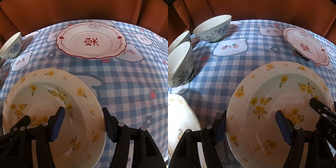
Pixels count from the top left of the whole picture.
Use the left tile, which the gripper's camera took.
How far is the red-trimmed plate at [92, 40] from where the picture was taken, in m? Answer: Estimated at 0.199 m.
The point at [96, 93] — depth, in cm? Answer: 14.5 cm, roughly.
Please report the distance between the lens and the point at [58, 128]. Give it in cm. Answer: Estimated at 7.1 cm.
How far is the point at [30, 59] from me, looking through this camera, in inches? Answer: I'd estimate 7.7 in.
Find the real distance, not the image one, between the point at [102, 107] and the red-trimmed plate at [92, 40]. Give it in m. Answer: Straight line: 0.177 m.
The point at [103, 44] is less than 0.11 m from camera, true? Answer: No.
